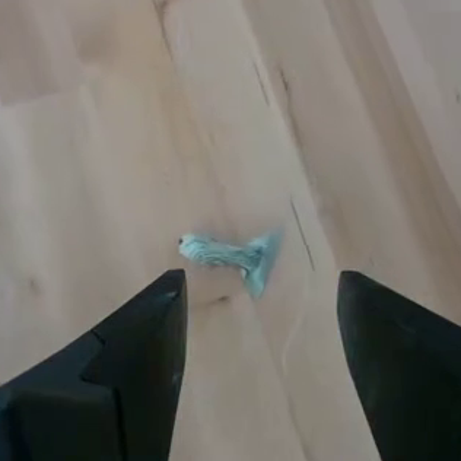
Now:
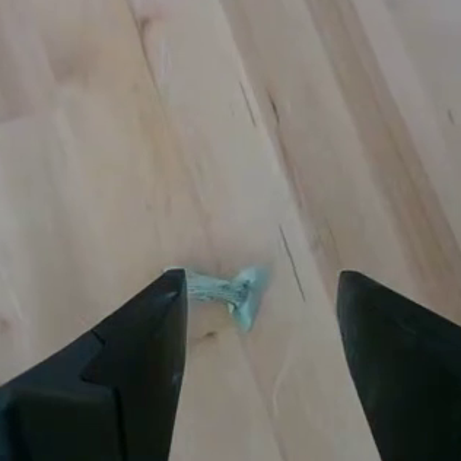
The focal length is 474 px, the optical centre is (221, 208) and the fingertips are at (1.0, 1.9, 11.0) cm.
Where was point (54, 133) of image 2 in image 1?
[78, 109]
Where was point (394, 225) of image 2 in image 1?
[400, 198]
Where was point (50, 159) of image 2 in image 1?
[74, 134]
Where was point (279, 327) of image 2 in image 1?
[289, 291]
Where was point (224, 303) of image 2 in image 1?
[237, 268]
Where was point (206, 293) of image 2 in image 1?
[220, 258]
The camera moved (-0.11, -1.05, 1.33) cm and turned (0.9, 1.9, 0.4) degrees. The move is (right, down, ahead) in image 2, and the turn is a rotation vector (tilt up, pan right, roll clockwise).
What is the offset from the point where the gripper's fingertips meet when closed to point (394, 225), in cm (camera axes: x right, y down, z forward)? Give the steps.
Same point in image 1: (400, 198)
Lens distortion: small
Without the rotation = (400, 198) rotated by (-0.9, -1.9, -0.4) degrees = (382, 204)
Parallax in y = 204 - 225 = -21 px
Pixels from centre = 204 - 208 = -4 px
Depth = (focal length * move down - pixels from centre * move ahead) / parallax = (474 * (-1.05) - (-4) * 1.33) / (-21) = (-497.7 - (-5.32)) / (-21) = -492.38 / (-21) = 23.4 cm
Right of the camera = (x - centre x) * depth / focal length = (394 - 221) * 23.4 / 474 = 8.5 cm
Down from the camera = (y - centre y) * depth / focal length = (225 - 208) * 23.4 / 474 = 0.8 cm
From the fingertips = (right, down, depth) - fingertips = (8.5, 0.8, 23.4) - (1.0, 1.9, 11.0) = (7.5, -1.1, 12.4) cm
If I closed now, would that point be between the fingertips? no
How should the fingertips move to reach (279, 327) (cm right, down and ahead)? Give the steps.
Same point in image 1: (289, 291)
Lens distortion: small
Without the rotation = (289, 291) rotated by (-0.9, -1.9, -0.4) degrees = (274, 298)
Parallax in y = 298 - 327 = -29 px
Pixels from centre = 298 - 208 = 90 px
Depth = (focal length * move down - pixels from centre * move ahead) / parallax = (474 * (-1.05) - 90 * 1.33) / (-29) = (-497.7 - 119.7) / (-29) = -617.4 / (-29) = 21.3 cm
Right of the camera = (x - centre x) * depth / focal length = (279 - 221) * 21.3 / 474 = 2.6 cm
Down from the camera = (y - centre y) * depth / focal length = (327 - 208) * 21.3 / 474 = 5.3 cm
From the fingertips = (right, down, depth) - fingertips = (2.6, 5.3, 21.3) - (1.0, 1.9, 11.0) = (1.6, 3.4, 10.3) cm
If I closed now, would that point be between the fingertips? no
